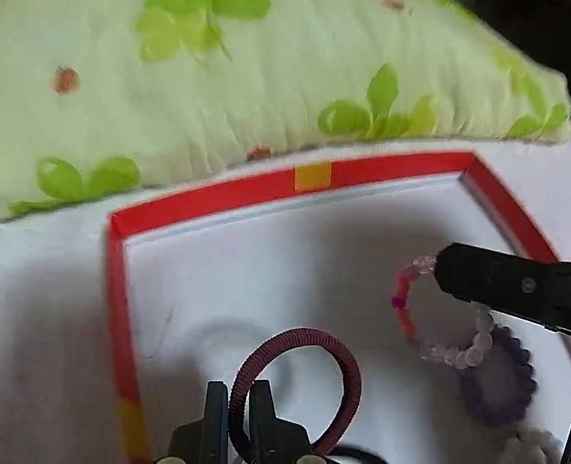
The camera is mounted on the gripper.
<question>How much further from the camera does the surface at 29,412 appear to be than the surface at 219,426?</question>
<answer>6.2 cm.</answer>
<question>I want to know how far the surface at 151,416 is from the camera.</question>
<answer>15.3 cm.</answer>
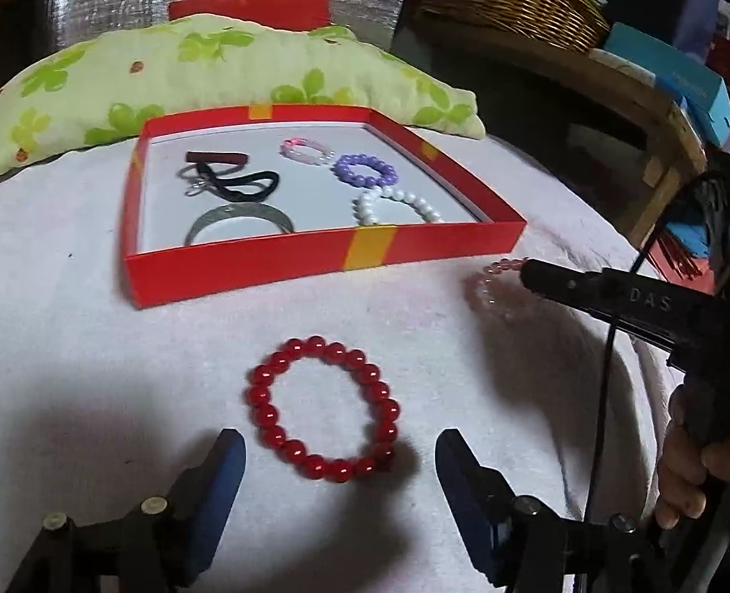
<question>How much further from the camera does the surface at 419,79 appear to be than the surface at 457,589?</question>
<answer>38.1 cm.</answer>
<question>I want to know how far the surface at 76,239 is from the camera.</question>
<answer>18.2 cm.</answer>
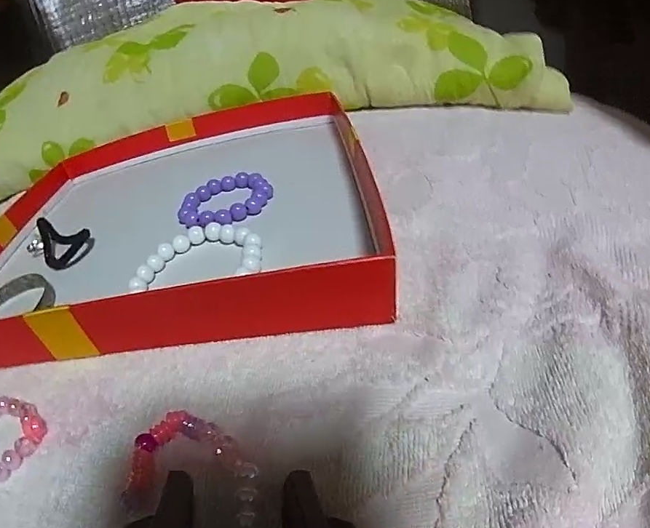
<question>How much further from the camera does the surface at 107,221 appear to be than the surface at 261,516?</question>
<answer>17.4 cm.</answer>
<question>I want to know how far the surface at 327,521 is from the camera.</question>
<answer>8.8 cm.</answer>
